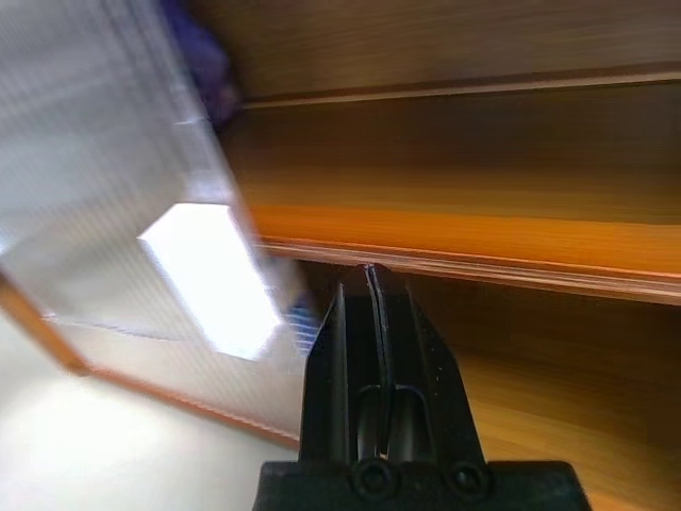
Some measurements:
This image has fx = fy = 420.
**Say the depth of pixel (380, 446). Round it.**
Looks like 3 inches.

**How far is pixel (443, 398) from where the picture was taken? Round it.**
Maybe 3 inches.

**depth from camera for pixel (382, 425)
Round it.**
That's 3 inches.

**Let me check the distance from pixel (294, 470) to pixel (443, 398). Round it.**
Best guess: 1 inch.

